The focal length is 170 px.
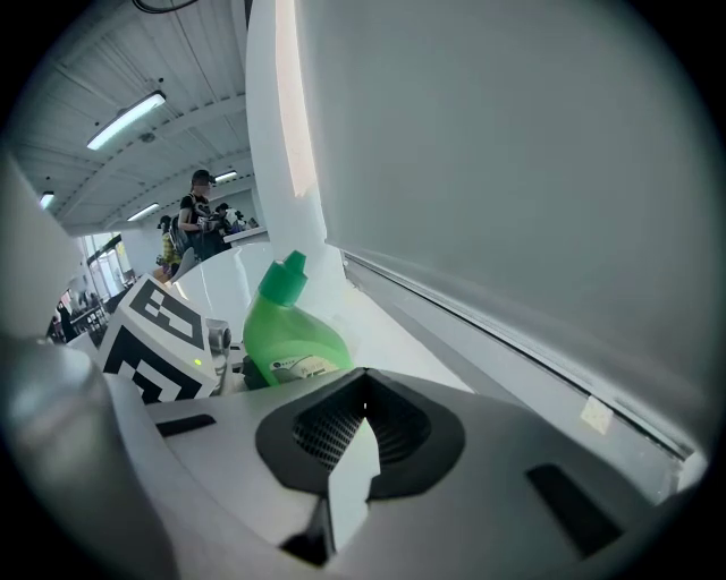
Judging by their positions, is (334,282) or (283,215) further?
(334,282)

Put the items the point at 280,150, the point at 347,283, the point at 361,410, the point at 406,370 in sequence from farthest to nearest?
the point at 347,283 → the point at 280,150 → the point at 406,370 → the point at 361,410

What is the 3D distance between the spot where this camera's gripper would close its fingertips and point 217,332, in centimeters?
11.0

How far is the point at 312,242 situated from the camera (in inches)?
19.99

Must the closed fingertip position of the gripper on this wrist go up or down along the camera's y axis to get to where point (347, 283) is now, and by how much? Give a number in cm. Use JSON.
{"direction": "up", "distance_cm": 6.4}

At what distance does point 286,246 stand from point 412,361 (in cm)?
45.8

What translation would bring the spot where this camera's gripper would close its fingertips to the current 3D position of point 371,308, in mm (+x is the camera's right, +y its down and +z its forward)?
(28, 10, 386)

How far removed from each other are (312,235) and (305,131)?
31.3 cm

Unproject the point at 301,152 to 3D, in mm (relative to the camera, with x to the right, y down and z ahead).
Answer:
(-181, -388, 403)

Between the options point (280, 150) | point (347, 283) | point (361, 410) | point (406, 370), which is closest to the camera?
point (361, 410)

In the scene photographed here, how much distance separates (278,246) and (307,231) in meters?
0.100

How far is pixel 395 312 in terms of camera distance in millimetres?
413

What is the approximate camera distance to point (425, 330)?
0.318m

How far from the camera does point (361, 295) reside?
58.0cm

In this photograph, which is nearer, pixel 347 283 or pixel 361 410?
pixel 361 410

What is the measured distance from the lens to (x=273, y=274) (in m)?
0.116

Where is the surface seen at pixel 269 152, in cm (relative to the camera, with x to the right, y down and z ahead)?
(-27.3, -38.9, 38.2)

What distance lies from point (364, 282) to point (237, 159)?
4784mm

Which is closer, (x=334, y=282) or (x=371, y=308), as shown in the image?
(x=371, y=308)

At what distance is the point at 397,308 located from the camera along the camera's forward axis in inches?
15.91

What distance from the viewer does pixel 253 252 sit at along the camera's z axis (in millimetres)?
922

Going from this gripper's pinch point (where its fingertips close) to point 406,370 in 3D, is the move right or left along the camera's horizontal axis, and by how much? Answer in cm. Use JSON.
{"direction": "right", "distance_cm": 8.2}

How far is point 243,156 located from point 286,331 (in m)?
5.006

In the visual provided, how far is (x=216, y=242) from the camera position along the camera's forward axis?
1.184 meters

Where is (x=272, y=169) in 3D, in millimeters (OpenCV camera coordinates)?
(-263, -340, 403)

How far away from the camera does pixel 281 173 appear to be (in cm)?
41.4

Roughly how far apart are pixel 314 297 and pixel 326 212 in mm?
276
